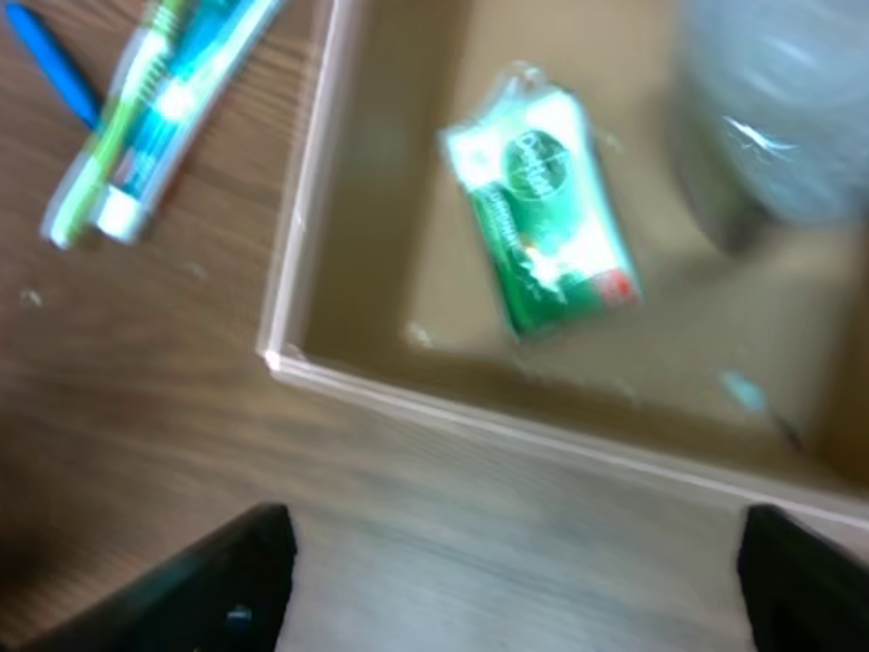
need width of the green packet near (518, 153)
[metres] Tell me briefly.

For the green packet near (518, 153), the width is 0.057 m.

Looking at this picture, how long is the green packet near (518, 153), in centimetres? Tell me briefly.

The longest side of the green packet near (518, 153) is approximately 11.2 cm.

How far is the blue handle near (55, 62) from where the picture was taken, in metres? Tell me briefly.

The blue handle near (55, 62) sits 0.297 m from the camera.

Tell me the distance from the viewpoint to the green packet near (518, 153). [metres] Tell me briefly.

The green packet near (518, 153) has a depth from the camera of 0.256 m.

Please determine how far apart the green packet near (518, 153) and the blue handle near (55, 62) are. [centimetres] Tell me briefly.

Straight-line distance, the green packet near (518, 153) to the blue handle near (55, 62): 24.7 cm.

